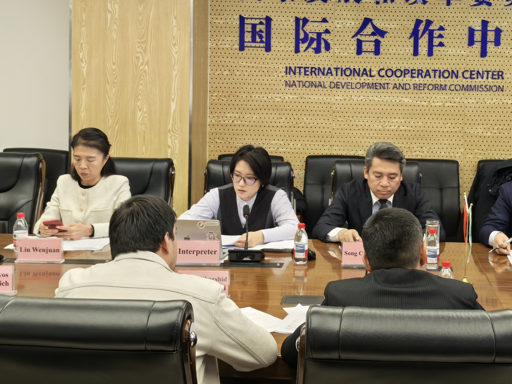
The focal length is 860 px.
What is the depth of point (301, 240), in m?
3.92
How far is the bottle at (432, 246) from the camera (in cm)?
391.6
